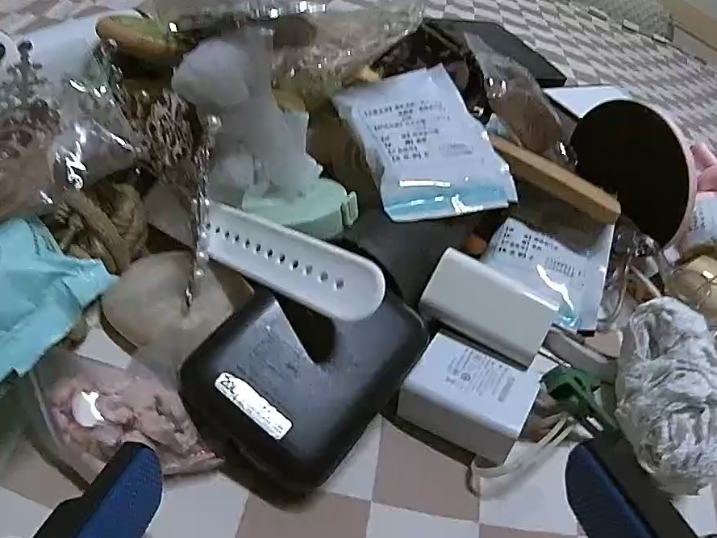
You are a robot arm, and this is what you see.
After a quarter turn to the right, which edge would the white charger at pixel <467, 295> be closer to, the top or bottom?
bottom
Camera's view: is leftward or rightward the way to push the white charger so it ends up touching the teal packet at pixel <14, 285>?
leftward
